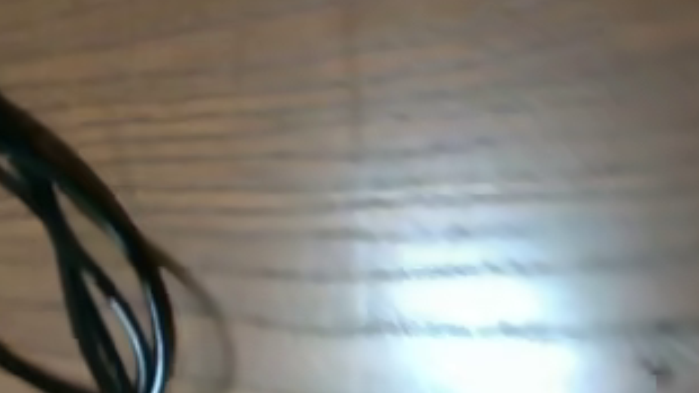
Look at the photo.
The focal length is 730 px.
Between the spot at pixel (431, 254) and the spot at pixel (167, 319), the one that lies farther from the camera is the spot at pixel (167, 319).
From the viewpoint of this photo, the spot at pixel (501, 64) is 15.2 centimetres away.
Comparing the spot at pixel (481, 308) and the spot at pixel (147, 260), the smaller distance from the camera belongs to the spot at pixel (481, 308).
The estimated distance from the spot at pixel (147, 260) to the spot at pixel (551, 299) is 11.1 centimetres.
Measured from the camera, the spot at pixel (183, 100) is 18.1 centimetres away.
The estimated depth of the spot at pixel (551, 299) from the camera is 17.0 centimetres.
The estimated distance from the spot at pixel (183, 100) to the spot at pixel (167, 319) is 6.9 centimetres.
